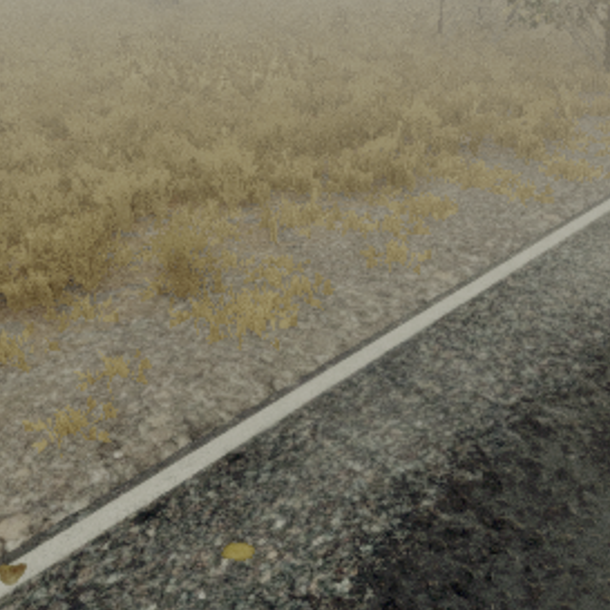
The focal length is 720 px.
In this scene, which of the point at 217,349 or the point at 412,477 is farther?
the point at 217,349

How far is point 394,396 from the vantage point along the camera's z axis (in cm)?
463

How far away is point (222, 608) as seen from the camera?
328 cm

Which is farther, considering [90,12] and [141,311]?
[90,12]

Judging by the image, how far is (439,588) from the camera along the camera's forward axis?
3.31m

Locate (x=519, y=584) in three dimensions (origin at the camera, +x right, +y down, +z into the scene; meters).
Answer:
(0.98, 1.25, 3.31)

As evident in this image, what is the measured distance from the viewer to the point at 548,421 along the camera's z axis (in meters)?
4.33

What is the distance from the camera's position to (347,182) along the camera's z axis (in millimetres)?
8287

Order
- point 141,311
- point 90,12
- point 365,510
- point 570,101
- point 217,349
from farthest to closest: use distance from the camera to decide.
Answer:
point 90,12
point 570,101
point 141,311
point 217,349
point 365,510

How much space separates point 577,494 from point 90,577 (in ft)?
8.05

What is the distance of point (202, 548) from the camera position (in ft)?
11.8

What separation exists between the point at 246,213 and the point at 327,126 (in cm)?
239

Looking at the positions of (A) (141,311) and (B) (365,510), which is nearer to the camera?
(B) (365,510)

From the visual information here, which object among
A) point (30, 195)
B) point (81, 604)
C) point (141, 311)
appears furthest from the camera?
point (30, 195)

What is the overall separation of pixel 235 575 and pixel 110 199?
5.06 m

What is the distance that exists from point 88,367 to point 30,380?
0.39m

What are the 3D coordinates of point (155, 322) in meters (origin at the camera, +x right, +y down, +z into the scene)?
(-1.18, 0.12, 5.80)

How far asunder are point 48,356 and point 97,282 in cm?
97

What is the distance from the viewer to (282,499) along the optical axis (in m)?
3.86

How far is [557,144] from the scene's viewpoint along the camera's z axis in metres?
10.1

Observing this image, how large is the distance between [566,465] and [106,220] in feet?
15.9

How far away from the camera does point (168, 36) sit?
16.3 m

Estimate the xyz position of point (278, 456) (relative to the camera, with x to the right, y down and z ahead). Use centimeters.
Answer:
(-14, 85, 417)
